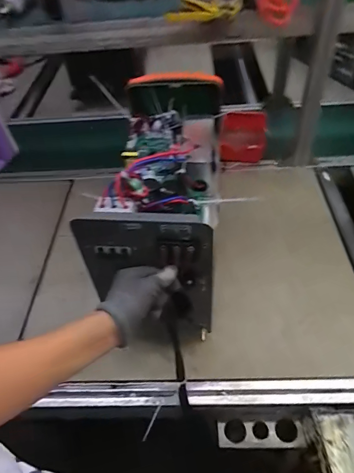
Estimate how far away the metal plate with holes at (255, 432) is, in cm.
62.4
